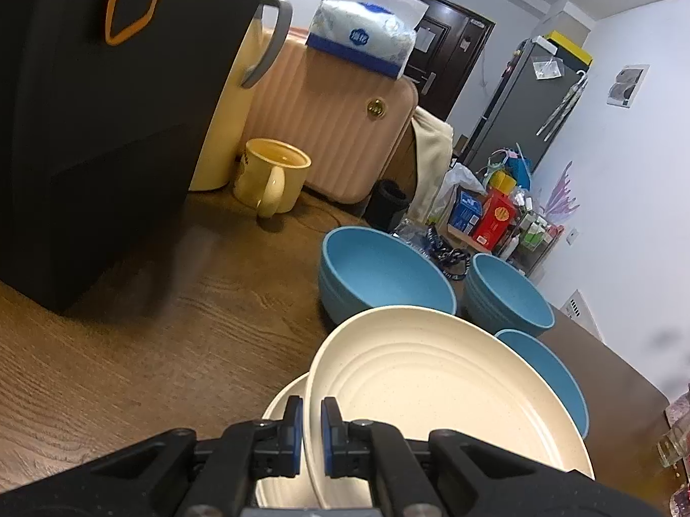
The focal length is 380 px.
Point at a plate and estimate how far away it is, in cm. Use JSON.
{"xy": [417, 369], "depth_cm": 21.9}
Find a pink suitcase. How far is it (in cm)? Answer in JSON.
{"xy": [347, 115], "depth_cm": 50.3}
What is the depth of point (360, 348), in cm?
20.4
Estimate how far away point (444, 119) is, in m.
4.110
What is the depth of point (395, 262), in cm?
42.8
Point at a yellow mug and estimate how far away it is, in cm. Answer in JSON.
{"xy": [271, 172], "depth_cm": 45.1}
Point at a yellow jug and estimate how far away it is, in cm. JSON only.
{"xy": [221, 144], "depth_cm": 45.0}
